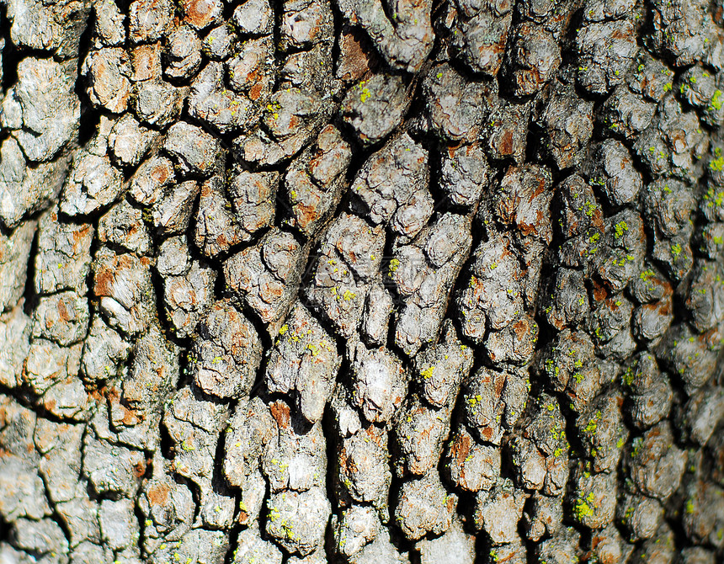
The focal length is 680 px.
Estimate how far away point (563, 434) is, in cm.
31.7
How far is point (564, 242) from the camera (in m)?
0.31
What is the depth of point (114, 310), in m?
0.31
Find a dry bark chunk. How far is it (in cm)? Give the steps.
Position in the image: (226, 352)
Endpoints: (224, 301), (227, 396)
Apparent size = sqrt((227 - 224)^2 + (396 - 301)^2) = 95 px
Real size ≈ 4.3 cm
Distance from the camera = focal length * real size / apparent size = 680 * 4.3 / 95 = 30.8 cm
